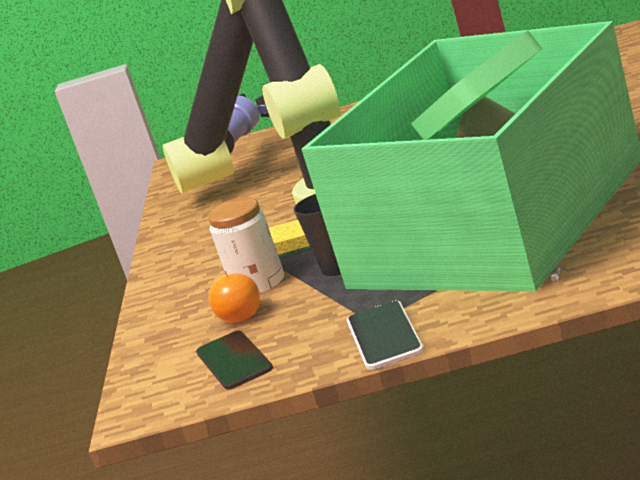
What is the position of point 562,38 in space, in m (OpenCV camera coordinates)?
(0.358, -0.298, 2.092)

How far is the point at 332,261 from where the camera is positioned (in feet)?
6.736

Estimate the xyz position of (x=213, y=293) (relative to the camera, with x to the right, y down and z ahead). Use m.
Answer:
(-0.150, 0.075, 1.995)

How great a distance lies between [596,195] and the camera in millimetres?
1993

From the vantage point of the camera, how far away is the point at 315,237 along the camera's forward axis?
203.7 centimetres

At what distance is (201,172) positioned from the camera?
2.442 metres

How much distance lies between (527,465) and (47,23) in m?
2.410

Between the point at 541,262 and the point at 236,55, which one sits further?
the point at 236,55

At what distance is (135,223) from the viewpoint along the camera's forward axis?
4129mm

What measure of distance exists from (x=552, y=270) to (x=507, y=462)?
1093 millimetres

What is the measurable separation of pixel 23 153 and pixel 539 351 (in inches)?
83.08

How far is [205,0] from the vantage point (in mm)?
4623

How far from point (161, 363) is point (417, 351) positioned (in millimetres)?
397

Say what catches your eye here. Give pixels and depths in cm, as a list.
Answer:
- tray (476, 85): 192.7 cm

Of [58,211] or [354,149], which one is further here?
[58,211]

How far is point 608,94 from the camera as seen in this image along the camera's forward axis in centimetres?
202.8

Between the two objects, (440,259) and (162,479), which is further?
(162,479)

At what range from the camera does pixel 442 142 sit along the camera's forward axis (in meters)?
1.802
